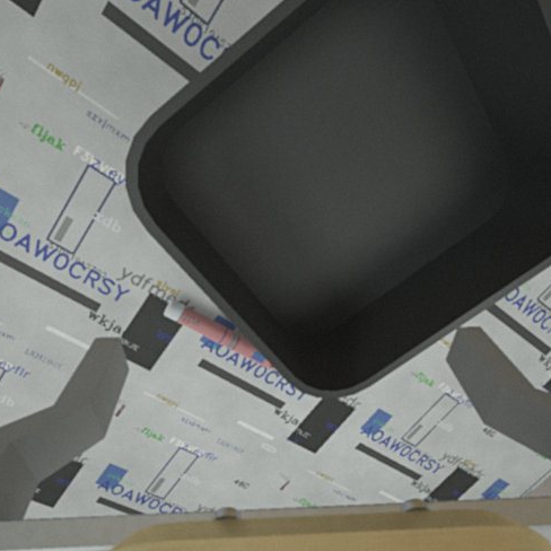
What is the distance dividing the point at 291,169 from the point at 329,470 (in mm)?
255

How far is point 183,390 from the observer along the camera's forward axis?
27.1cm

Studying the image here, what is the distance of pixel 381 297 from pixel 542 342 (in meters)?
0.15

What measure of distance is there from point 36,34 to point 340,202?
0.623ft

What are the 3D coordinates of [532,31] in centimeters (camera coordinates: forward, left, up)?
(16.1, -11.3, 10.8)

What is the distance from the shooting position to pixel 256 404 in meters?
0.28

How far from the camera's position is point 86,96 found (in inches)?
7.77

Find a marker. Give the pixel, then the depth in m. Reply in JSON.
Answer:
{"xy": [215, 331], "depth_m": 0.245}

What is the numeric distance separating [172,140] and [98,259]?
0.09m

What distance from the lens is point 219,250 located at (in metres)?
0.23

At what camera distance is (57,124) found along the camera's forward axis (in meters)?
0.20

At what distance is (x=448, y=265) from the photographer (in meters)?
0.24

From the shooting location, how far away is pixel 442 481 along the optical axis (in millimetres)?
339

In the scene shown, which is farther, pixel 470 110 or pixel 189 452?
pixel 189 452

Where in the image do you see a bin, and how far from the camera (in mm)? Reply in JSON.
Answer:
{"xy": [372, 162], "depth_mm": 226}

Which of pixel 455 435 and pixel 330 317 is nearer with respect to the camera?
pixel 330 317

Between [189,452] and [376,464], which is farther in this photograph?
[376,464]

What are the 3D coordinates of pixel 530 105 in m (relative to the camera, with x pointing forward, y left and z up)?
(0.190, -0.132, 0.088)

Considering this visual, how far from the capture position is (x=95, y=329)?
9.68 inches
